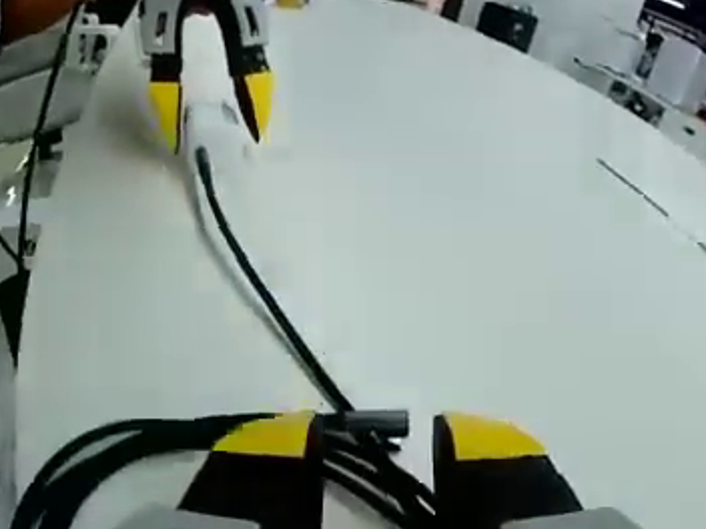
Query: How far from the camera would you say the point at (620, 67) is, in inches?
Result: 85 inches
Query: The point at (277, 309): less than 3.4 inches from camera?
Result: no
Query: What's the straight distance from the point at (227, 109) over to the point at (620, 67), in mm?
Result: 2881 millimeters
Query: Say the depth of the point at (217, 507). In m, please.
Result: 0.07 meters
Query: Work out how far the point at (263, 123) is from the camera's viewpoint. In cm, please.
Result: 28 centimeters
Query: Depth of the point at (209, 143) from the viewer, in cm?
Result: 25 centimeters
